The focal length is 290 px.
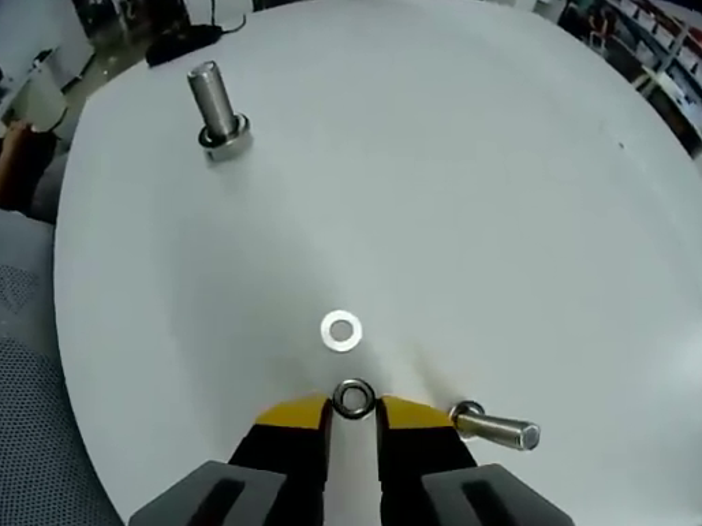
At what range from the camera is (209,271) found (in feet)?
0.471

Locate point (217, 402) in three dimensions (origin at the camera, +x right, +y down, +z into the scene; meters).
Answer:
(-0.064, 0.067, 0.117)

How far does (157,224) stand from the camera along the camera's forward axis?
155 mm

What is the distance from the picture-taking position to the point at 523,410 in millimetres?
118

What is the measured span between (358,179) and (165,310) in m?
0.135

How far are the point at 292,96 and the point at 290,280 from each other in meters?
0.159

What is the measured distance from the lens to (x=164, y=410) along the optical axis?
0.112 metres

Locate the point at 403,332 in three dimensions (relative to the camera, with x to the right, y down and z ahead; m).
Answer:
(0.025, 0.033, 0.134)

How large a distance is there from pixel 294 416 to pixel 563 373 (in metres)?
0.148

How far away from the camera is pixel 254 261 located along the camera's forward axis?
146 millimetres

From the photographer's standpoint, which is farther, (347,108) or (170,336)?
(347,108)

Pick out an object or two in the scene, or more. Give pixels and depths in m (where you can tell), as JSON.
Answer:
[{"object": "small dark ring", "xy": [354, 398]}, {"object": "threaded stud", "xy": [215, 108], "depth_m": 0.142}, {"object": "silver washer", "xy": [342, 331], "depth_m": 0.134}, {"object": "white table", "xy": [471, 178], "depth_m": 0.174}]

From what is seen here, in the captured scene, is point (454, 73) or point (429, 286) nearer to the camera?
point (429, 286)

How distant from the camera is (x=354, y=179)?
0.169 m

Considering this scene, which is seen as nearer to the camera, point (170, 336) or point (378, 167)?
point (170, 336)

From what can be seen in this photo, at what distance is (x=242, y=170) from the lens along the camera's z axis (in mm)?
172

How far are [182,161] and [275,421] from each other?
186mm

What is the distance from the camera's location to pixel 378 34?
26.6cm
